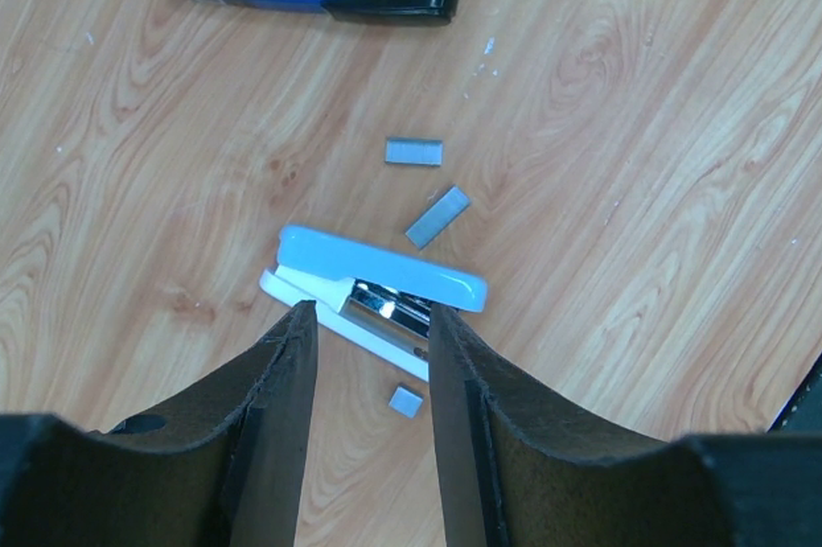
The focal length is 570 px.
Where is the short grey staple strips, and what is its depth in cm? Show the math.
Location: (415, 151)
Edges: (384, 150), (442, 154)
Span in pixels = sqrt((442 - 384)^2 + (154 - 150)^2) = 58 px
Actual span ≈ 3.0 cm
Distance from the camera = focal length * actual span / span in pixels = 570 * 3.0 / 58 = 29.5 cm
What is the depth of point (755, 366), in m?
0.273
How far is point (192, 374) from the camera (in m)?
0.316
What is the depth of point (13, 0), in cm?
32.2
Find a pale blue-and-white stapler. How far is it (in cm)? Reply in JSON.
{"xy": [389, 275], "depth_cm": 26.8}
